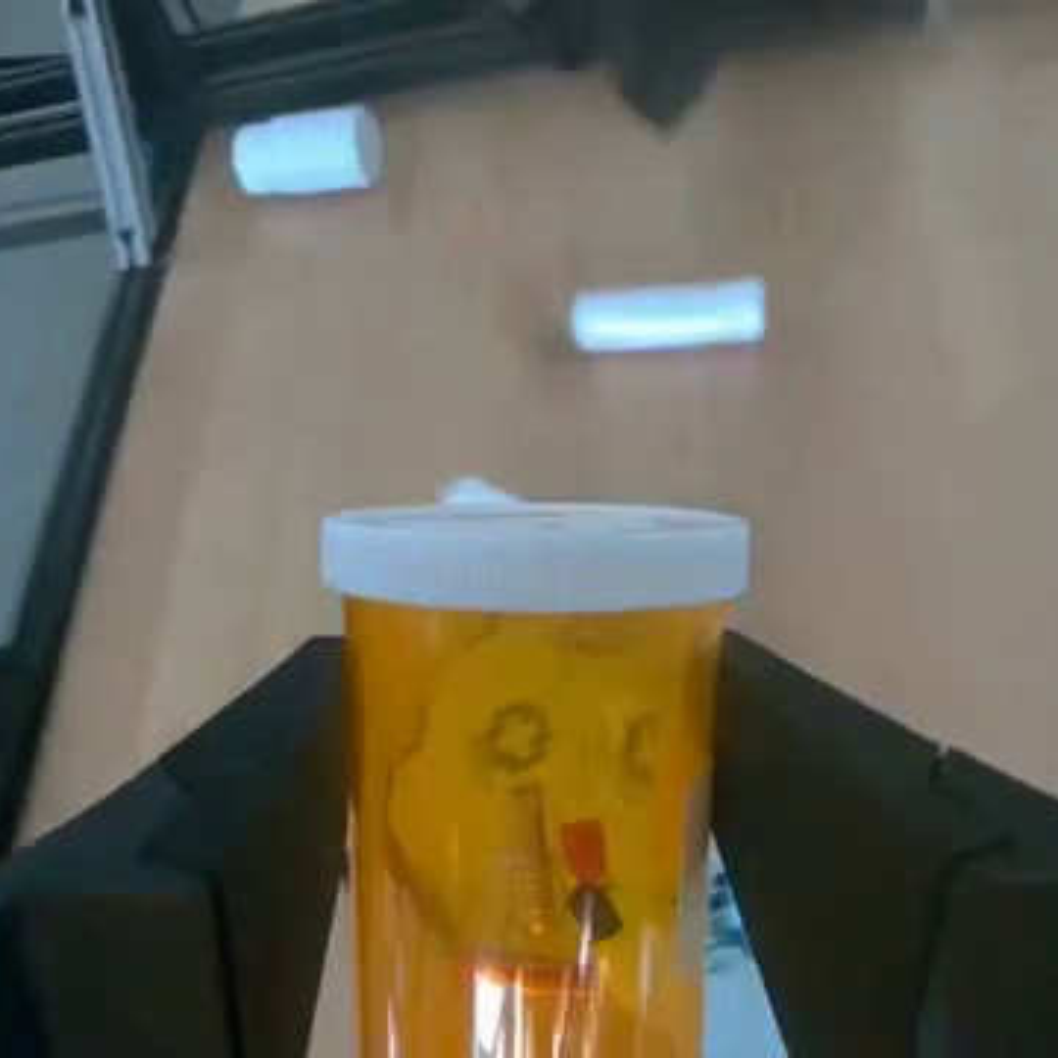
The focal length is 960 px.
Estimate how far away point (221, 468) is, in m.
0.442
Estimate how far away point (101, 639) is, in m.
0.418
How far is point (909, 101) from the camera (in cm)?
42.7
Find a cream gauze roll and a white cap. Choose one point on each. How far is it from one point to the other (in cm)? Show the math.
Cream gauze roll: pixel (307, 151), depth ≈ 48.2 cm
White cap: pixel (504, 556), depth ≈ 8.6 cm
Difference in the image plane ≈ 20.4 cm
Depth difference = 48.2 - 8.6 = 39.6 cm
Distance = √(difference in the image plane² + depth difference²) = √(20.4² + 39.6²) = 44.5 cm
